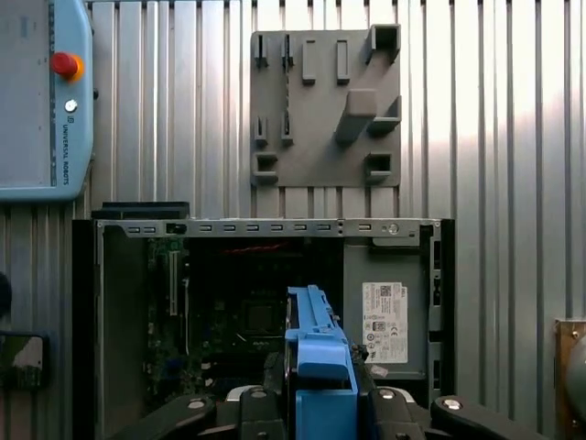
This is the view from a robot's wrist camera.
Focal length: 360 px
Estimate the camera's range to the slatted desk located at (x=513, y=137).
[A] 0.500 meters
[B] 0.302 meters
A
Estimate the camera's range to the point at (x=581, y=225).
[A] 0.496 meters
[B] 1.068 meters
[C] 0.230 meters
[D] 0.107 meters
A
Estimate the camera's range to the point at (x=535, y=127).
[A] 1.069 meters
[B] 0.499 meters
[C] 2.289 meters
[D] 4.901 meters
B
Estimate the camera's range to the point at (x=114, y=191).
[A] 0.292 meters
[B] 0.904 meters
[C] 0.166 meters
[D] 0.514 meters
D
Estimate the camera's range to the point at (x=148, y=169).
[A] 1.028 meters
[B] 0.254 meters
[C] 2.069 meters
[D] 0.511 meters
D
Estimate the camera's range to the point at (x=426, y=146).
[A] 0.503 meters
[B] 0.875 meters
A
